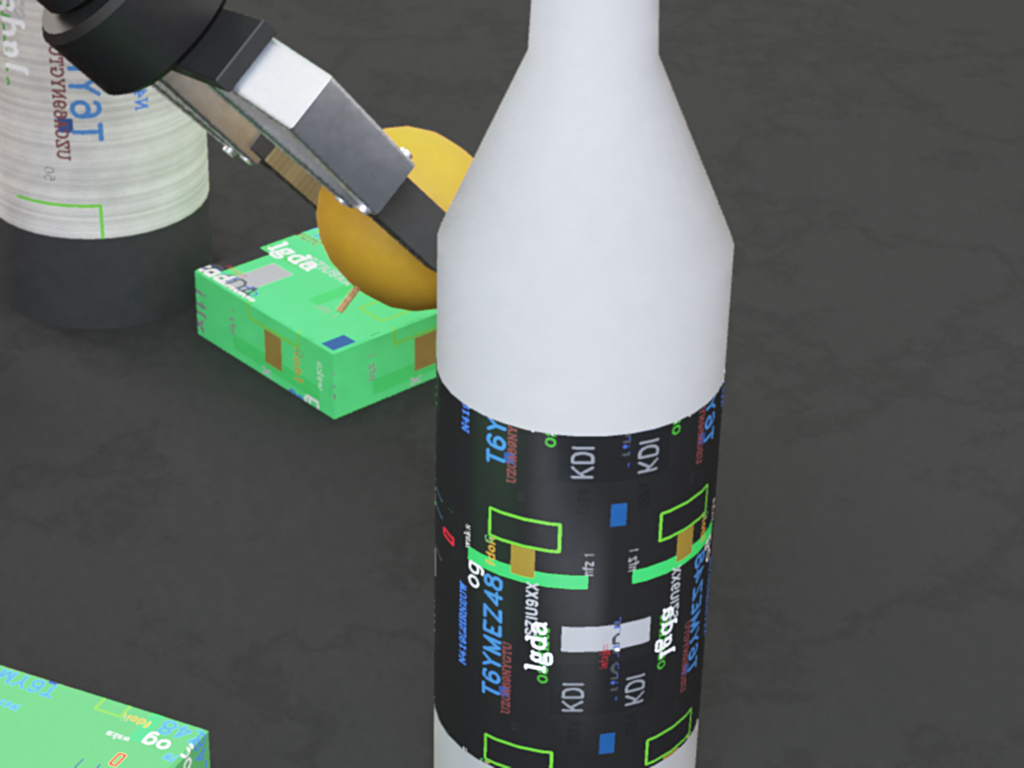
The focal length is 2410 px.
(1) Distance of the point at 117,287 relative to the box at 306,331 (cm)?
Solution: About 9.6cm.
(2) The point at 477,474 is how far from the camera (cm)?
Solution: About 62.0cm.
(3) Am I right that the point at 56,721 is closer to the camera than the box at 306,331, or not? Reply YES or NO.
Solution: YES.
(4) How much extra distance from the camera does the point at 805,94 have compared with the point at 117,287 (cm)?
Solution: About 23.2cm.
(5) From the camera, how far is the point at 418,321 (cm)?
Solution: About 91.0cm.
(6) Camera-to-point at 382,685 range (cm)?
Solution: About 75.8cm.
